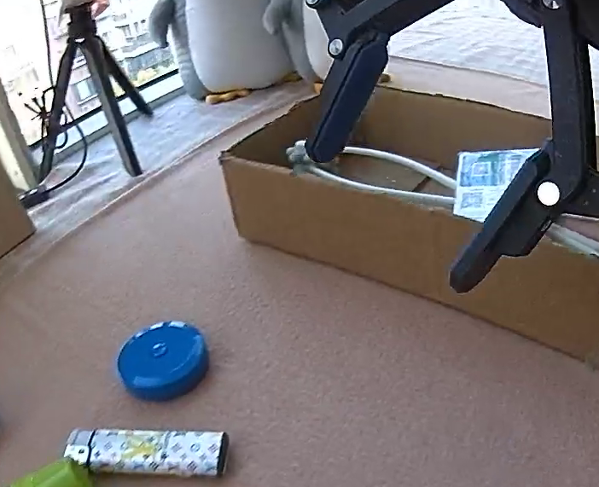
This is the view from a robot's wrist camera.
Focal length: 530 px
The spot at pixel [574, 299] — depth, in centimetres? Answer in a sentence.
In camera coordinates, the spot at pixel [574, 299] has a depth of 25.3 centimetres.
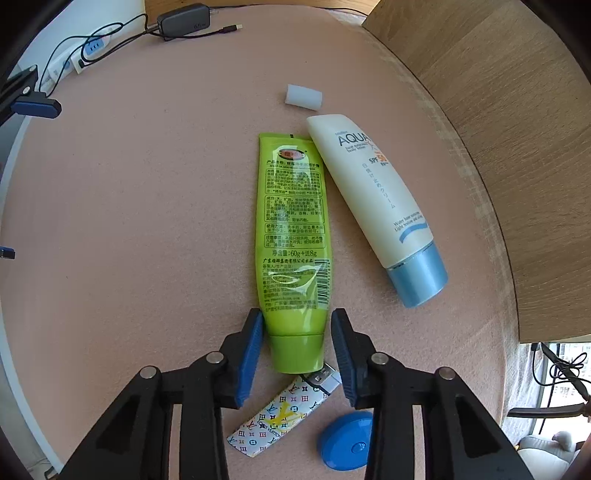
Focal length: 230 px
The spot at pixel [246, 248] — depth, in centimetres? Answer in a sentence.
In camera coordinates, the spot at pixel [246, 248] has a depth of 13.1 centimetres.
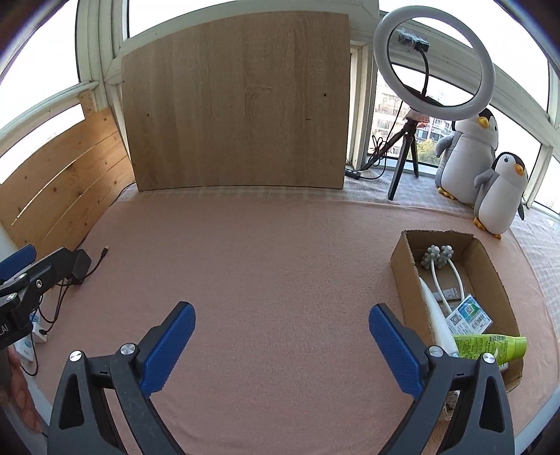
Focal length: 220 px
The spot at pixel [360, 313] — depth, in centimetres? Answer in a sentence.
In camera coordinates, the spot at pixel [360, 313] has a depth of 25.4 centimetres.
